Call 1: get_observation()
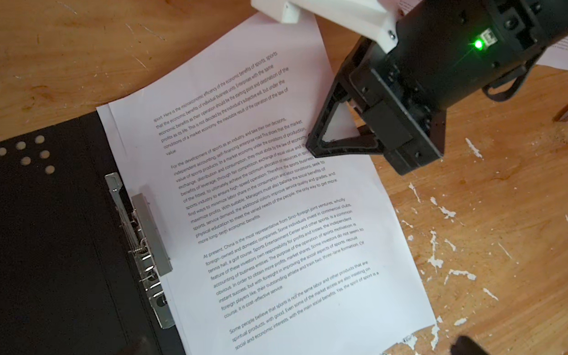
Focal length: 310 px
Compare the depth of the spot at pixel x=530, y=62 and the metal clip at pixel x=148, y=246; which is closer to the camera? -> The spot at pixel x=530, y=62.
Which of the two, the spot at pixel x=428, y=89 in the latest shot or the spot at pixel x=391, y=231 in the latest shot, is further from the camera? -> The spot at pixel x=391, y=231 in the latest shot.
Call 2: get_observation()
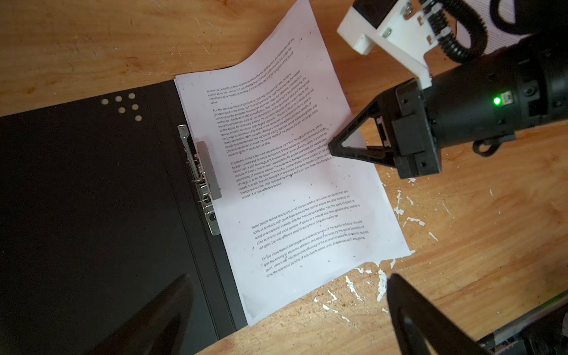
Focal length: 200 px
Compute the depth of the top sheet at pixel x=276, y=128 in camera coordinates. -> About 28.8 centimetres.
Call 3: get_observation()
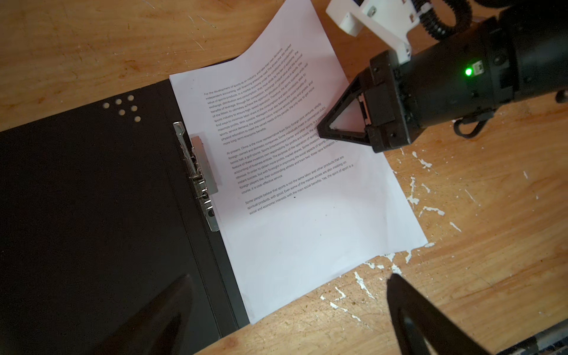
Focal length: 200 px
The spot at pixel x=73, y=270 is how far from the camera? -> About 22.0 centimetres.
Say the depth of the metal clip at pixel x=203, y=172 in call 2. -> About 25.0 centimetres.
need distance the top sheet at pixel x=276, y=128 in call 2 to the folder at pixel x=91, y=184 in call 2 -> About 23.1 centimetres.
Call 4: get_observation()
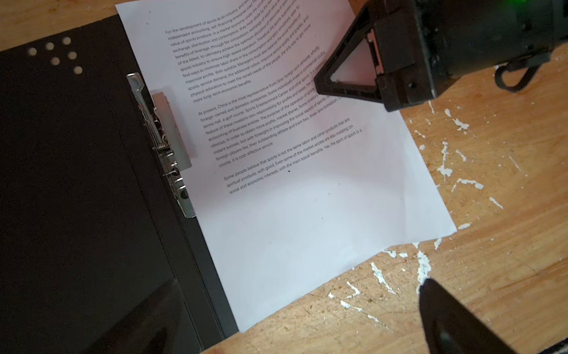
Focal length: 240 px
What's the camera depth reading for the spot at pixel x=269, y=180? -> About 24.3 centimetres.
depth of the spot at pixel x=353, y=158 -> About 25.1 centimetres.
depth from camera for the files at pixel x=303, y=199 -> About 24.5 centimetres.
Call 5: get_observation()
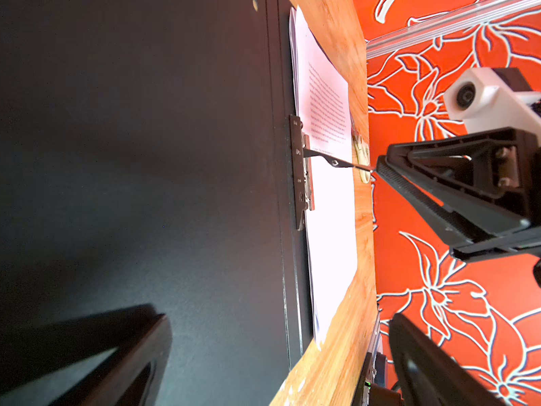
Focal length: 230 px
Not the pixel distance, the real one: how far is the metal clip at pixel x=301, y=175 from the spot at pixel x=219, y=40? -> About 12.5 centimetres.
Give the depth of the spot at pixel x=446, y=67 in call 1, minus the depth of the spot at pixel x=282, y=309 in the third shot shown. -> -5.8 centimetres.
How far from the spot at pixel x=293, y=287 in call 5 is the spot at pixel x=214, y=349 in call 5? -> About 9.3 centimetres.
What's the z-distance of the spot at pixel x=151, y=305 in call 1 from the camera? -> About 26.6 centimetres.
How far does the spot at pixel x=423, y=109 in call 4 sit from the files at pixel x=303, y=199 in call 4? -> About 16.6 centimetres.
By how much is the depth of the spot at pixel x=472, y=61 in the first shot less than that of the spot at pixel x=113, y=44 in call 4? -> 6.9 centimetres.
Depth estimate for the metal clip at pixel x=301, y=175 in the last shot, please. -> About 21.8 centimetres.
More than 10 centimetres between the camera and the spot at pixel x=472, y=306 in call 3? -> Yes.
